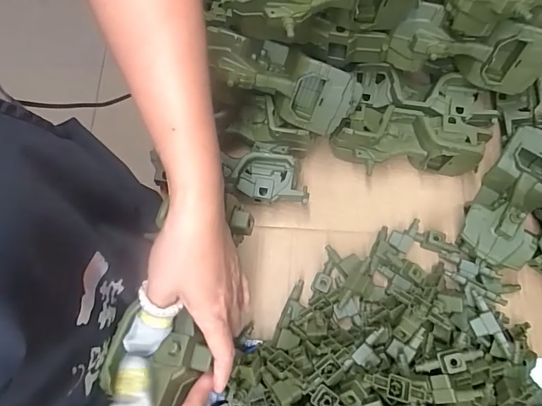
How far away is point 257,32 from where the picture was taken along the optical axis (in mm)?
397

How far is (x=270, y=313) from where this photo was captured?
49.2 cm

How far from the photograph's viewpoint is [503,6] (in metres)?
0.37

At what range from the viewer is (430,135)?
46.8cm

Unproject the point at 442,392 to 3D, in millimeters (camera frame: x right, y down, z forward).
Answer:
(167, 184, 405)

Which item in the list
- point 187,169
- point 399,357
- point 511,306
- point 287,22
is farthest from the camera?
point 511,306

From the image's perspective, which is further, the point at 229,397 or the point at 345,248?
the point at 345,248

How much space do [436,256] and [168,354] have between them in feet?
1.13

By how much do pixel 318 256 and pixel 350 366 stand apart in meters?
0.13

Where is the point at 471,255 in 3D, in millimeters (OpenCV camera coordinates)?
(231, 60, 473)

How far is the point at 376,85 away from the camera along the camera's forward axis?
0.49 m

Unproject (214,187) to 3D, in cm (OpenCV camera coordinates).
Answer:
(-3.6, -1.1, 26.2)

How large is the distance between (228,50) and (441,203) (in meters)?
0.32

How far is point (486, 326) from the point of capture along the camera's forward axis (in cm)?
42.6

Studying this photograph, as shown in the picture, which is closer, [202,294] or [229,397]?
[202,294]

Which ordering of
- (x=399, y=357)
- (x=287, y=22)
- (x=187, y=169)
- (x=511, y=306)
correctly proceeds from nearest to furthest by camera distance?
(x=187, y=169) → (x=287, y=22) → (x=399, y=357) → (x=511, y=306)

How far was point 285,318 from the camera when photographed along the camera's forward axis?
45.2 centimetres

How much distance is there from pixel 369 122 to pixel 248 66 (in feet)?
0.53

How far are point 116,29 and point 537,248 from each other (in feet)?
1.53

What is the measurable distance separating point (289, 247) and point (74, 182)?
31.7 centimetres

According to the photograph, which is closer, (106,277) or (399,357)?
(106,277)

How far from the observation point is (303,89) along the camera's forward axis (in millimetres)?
456

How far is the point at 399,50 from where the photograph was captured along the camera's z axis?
44.2cm
